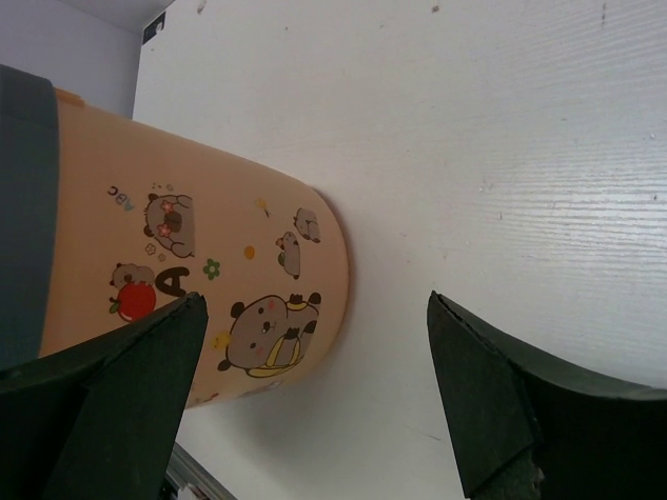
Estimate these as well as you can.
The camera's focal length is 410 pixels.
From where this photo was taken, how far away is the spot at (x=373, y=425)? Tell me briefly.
Looks like 32.5 cm.
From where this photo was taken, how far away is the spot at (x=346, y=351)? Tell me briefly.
Looks like 35.4 cm.
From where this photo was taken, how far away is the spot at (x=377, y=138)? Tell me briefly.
Looks like 35.5 cm.
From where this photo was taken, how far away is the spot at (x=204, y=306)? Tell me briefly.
Looks like 14.9 cm.
